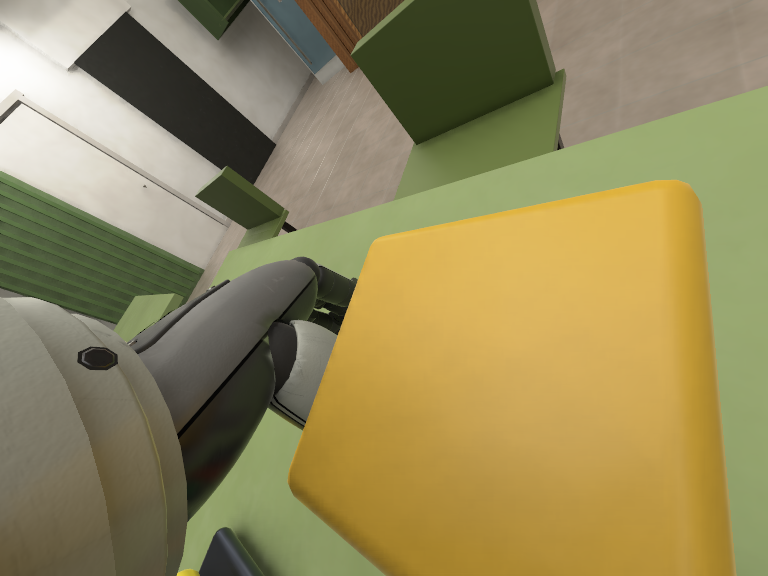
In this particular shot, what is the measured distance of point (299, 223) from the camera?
267.4cm

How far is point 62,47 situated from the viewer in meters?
3.190

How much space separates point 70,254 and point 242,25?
13.604ft

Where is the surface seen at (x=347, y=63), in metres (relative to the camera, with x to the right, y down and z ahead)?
(-0.469, -2.885, 3.856)

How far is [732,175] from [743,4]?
1561mm

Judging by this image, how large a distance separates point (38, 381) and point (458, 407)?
0.042 m

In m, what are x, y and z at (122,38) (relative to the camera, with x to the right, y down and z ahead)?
(-3.079, -2.938, 3.533)

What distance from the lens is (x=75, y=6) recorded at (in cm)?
327.0

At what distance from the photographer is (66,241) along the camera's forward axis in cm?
315.6

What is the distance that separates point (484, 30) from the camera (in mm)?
709

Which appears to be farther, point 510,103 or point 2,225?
point 2,225

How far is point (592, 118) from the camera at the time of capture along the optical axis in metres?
1.195

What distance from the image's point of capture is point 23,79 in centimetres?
303.4

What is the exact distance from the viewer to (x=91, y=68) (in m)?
3.333

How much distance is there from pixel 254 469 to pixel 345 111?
145.61 inches

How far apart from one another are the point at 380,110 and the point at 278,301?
3.050m

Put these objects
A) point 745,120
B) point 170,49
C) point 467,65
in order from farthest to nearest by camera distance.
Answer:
point 170,49
point 467,65
point 745,120

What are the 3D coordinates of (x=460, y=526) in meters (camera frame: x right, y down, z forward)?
(0.006, 0.020, 0.025)

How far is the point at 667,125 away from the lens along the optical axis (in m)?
0.240

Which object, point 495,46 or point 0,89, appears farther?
point 0,89

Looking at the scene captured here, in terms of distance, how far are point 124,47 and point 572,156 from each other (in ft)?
17.523

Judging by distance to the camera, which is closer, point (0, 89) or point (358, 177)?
point (358, 177)

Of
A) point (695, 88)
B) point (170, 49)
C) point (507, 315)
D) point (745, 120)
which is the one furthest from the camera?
point (170, 49)
